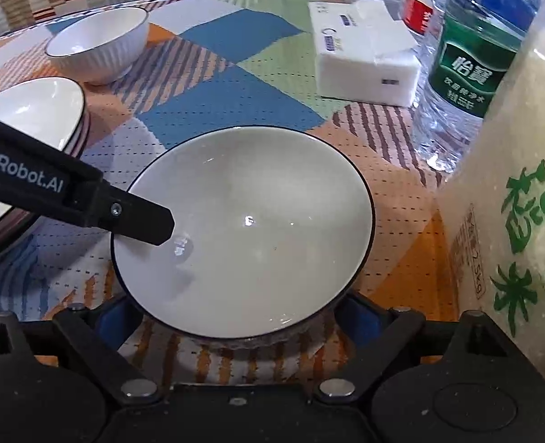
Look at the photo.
Operator: How much is the distance from the spot at pixel (338, 11) to the spot at pixel (230, 40)? Use inches.
Robot: Close to 5.2 inches.
Operator: Please tell me the depth of the spot at pixel (338, 11) as seen from the camera. Use inches.
Robot: It's roughly 11.8 inches from the lens.
Operator: Would the spot at pixel (304, 165) be more than 10 inches from the camera in this shot? Yes or no?
Robot: No
Operator: Say how much deeper the spot at pixel (230, 40) sits than the spot at pixel (264, 102). Use inches.
Robot: 2.8 inches more distance.
